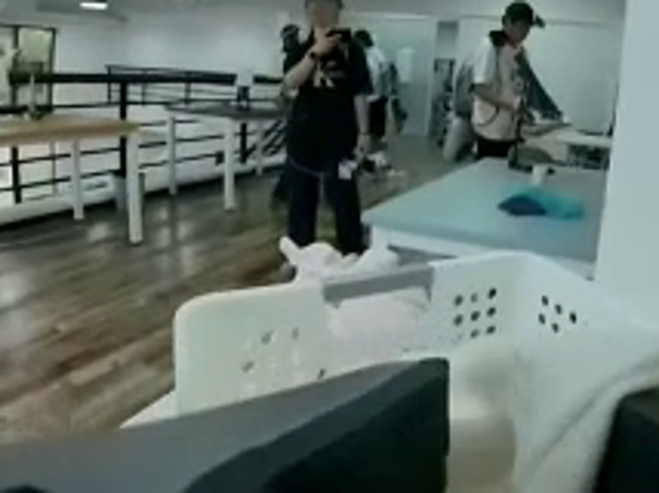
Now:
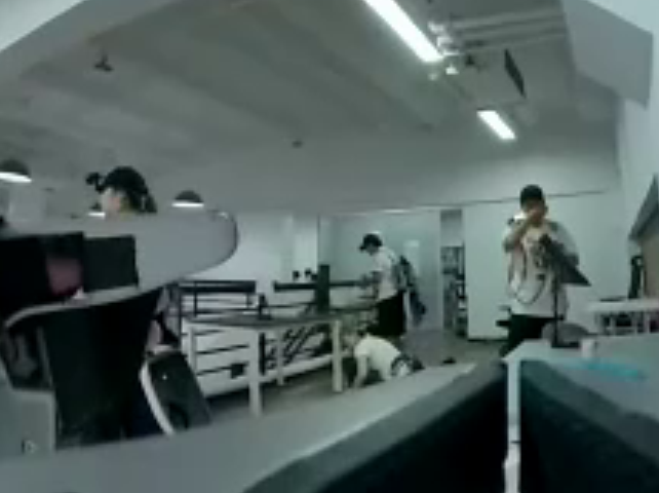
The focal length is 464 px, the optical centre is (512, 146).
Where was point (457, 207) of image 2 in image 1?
[454, 19]
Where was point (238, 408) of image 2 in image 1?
[211, 197]
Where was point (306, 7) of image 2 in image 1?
out of view
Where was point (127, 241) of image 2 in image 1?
moved
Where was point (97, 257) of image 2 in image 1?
moved
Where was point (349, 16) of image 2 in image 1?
out of view
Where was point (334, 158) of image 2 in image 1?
out of view
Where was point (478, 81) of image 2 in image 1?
out of view
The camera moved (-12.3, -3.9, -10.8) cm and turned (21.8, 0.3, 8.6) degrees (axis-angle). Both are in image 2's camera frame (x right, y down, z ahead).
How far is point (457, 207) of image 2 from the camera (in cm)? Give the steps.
Same point in image 1: (454, 19)
Lens distortion: small
With the camera's turn undone = (454, 19) rotated by (-21.8, -0.3, -8.6) degrees = (448, 208)
Disparity in x = 448 - 457 = -9 px, too small to triangulate
Estimated depth ≈ 539.3 cm
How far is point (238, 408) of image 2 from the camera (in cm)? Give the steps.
Same point in image 1: (211, 197)
Lens distortion: too large to triangulate
Estimated depth ≈ 323.0 cm
